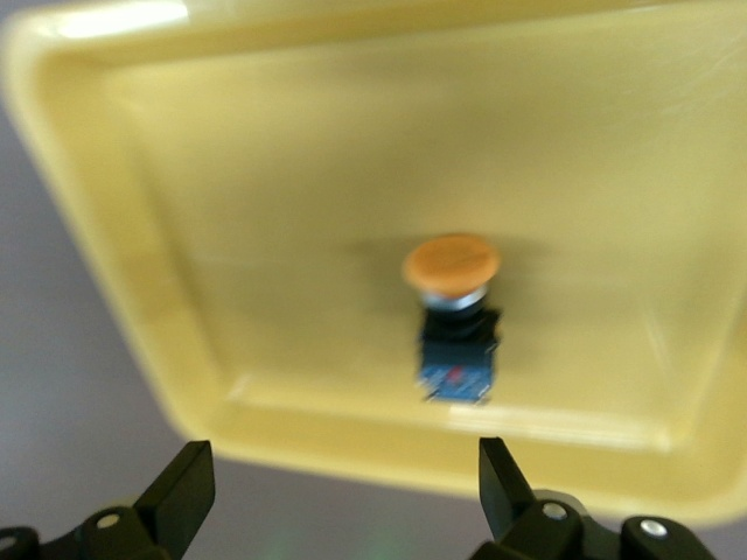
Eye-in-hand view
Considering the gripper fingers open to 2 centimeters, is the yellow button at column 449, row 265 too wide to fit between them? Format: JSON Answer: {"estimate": true}
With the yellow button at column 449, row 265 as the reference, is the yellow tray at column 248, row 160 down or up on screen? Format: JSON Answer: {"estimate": "up"}
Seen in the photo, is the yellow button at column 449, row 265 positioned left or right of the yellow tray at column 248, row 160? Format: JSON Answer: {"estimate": "right"}
